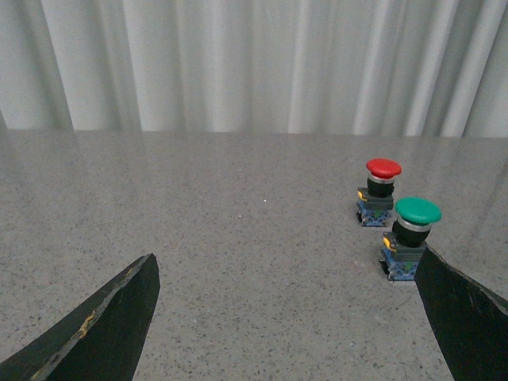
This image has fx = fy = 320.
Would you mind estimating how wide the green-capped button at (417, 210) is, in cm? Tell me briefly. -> Edge to edge, the green-capped button at (417, 210) spans 3.6 centimeters.
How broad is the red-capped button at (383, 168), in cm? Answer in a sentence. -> Side to side, the width of the red-capped button at (383, 168) is about 3.6 centimeters.
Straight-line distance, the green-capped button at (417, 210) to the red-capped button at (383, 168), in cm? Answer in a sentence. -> The straight-line distance between the green-capped button at (417, 210) and the red-capped button at (383, 168) is 8.8 centimeters.
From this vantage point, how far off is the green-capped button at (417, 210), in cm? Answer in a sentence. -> The distance between the lens and the green-capped button at (417, 210) is 27.3 centimeters.
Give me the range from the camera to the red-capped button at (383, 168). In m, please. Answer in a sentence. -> In this image, the depth of the red-capped button at (383, 168) is roughly 0.349 meters.
